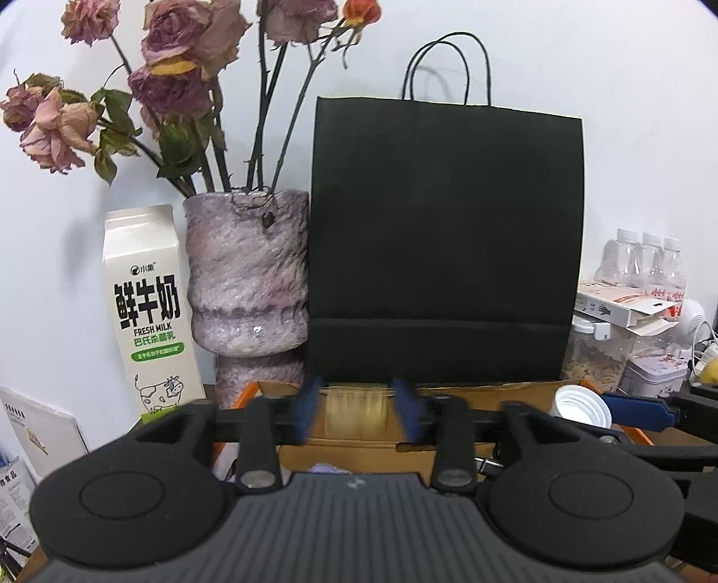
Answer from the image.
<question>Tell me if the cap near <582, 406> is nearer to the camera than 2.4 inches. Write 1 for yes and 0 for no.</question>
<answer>0</answer>
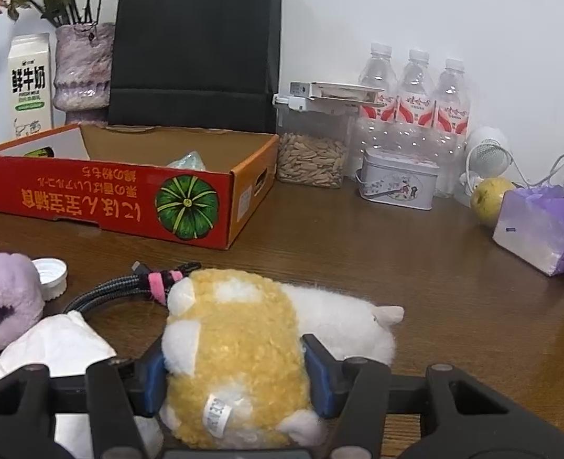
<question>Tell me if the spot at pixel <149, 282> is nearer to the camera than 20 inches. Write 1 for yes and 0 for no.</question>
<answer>1</answer>
